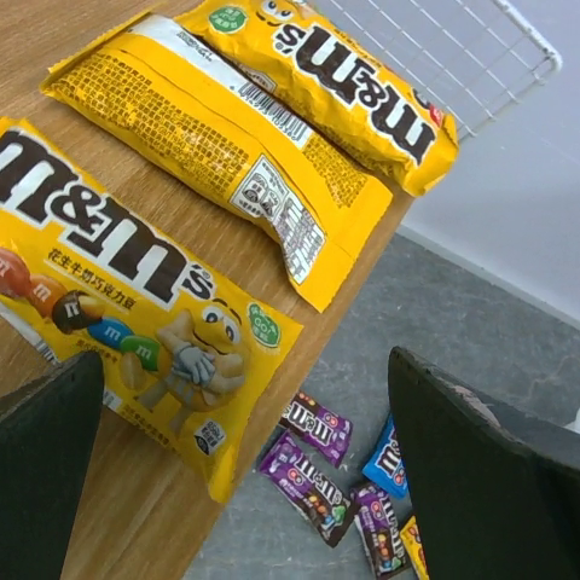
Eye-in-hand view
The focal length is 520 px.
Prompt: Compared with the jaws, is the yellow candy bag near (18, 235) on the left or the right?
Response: left

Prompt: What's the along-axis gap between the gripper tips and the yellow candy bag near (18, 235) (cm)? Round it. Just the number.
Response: 3

